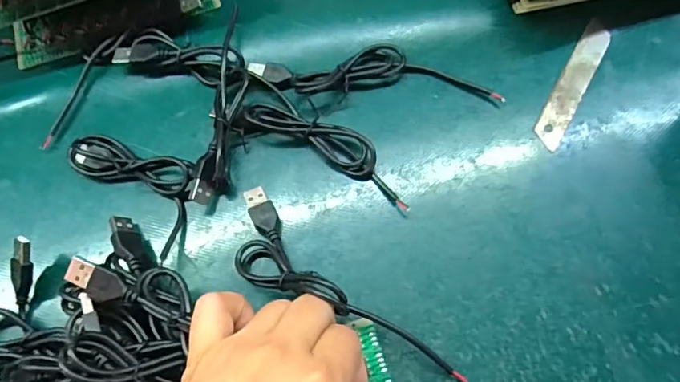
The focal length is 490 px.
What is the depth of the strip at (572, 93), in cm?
30.5
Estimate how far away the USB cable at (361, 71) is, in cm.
31.0
